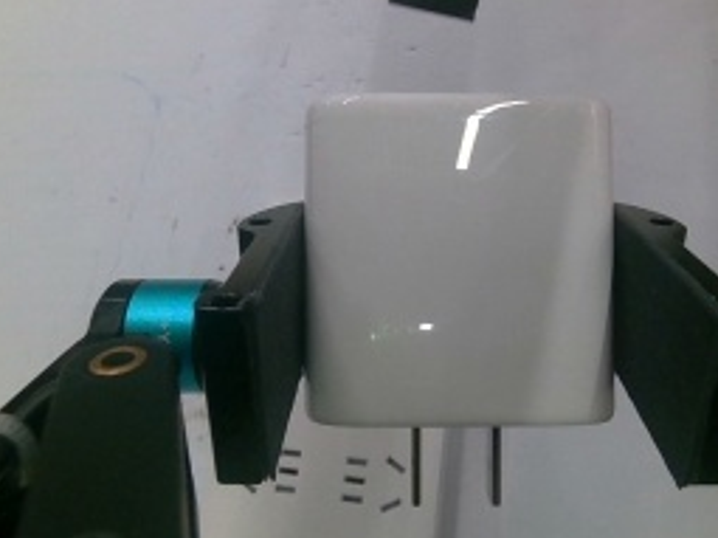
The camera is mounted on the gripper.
Prompt: The charger at pixel x=457, y=257 is it farther from camera than the strip at pixel x=353, y=480? Write 1 for yes and 0 for no.
Response: 0

Prompt: how far is the charger at pixel x=457, y=257 from the spot at pixel x=406, y=457 in real life
(in metres)
Response: approx. 0.146 m

Prompt: Camera-wise, the spot at pixel x=336, y=499 or the spot at pixel x=40, y=263, which is closer?
Response: the spot at pixel x=336, y=499

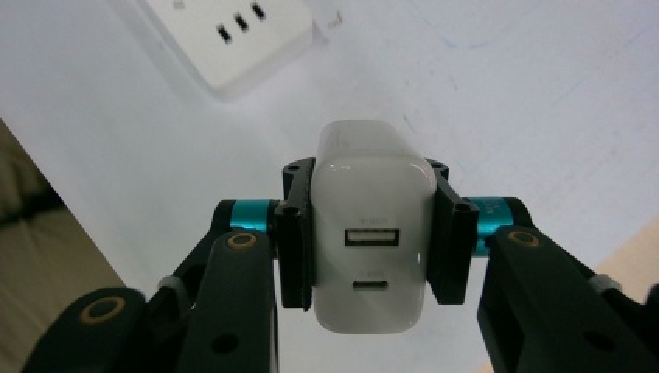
Prompt: The white USB charger at pixel x=372, y=233 is it farther from camera than the spot at pixel x=485, y=149? Write 1 for yes and 0 for no.
Response: 0

Prompt: how far is the spot at pixel x=456, y=134 from the white USB charger at pixel x=372, y=233 in real life
(in metres)
Response: approx. 0.201 m

Prompt: Camera-wise, the spot at pixel x=574, y=277 or the spot at pixel x=456, y=134, which is closer?
Response: the spot at pixel x=574, y=277

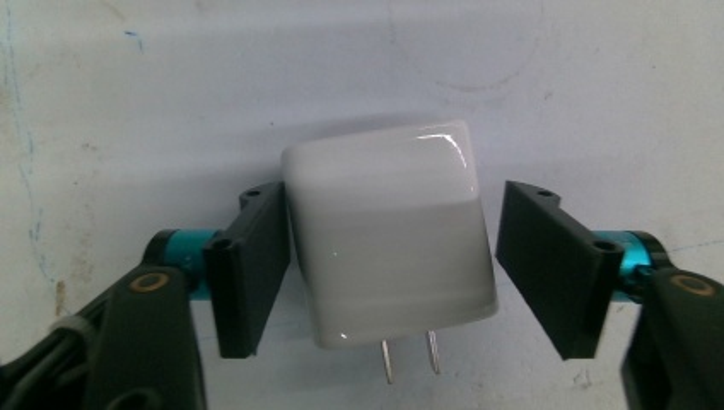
Prompt: The white charger at pixel x=388, y=233 is it farther from camera than the prongs at pixel x=434, y=352? Write 1 for yes and 0 for no.
Response: 0

Prompt: how far is the white charger at pixel x=388, y=233 from the prongs at pixel x=434, y=352 in real life
(in metres)
Response: approx. 0.050 m

Prompt: Camera-wise, the spot at pixel x=656, y=55 or the spot at pixel x=229, y=257, which is closer?
Response: the spot at pixel x=229, y=257

